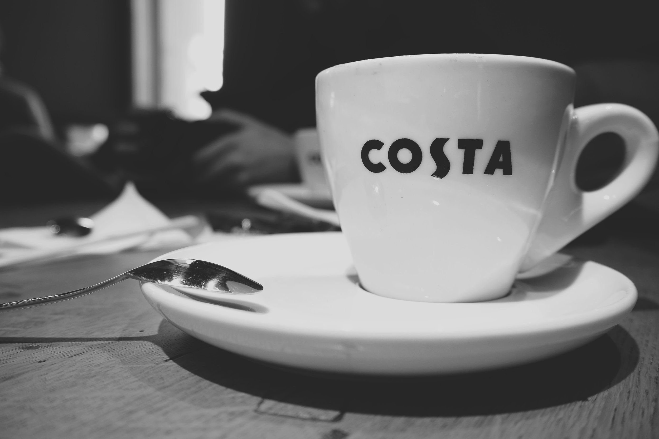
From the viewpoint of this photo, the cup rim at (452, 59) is 8 inches away.
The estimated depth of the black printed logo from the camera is 8 inches.
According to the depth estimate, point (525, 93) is 8 inches from the camera.
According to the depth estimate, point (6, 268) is 12 inches from the camera.
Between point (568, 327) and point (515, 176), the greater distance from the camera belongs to point (515, 176).
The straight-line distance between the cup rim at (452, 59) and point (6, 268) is 9 inches.
